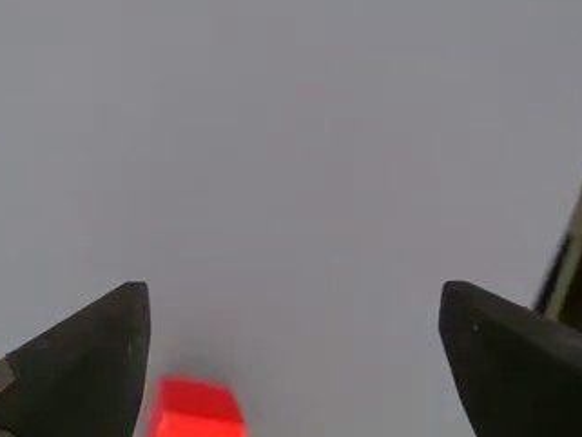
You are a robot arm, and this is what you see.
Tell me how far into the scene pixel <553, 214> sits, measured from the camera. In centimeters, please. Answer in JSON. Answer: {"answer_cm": 24}
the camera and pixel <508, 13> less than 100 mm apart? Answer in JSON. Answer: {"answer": false}
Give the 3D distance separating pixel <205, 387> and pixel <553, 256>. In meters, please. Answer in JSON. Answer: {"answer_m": 0.15}
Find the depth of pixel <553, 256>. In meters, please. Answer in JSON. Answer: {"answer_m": 0.24}
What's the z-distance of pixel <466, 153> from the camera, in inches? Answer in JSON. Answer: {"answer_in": 9}
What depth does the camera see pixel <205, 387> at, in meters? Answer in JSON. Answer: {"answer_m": 0.21}
